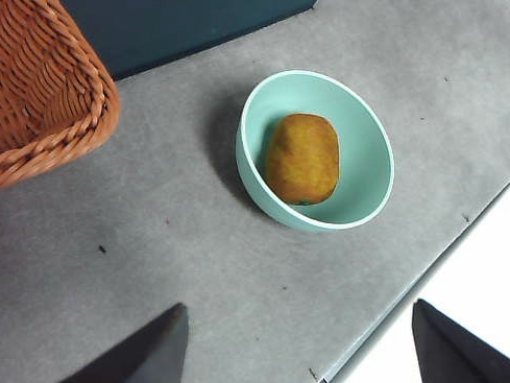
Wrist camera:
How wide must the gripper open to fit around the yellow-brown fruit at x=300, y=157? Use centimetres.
5.4

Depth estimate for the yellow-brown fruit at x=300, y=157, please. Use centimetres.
32.9

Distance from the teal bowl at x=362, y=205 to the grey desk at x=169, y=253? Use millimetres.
140

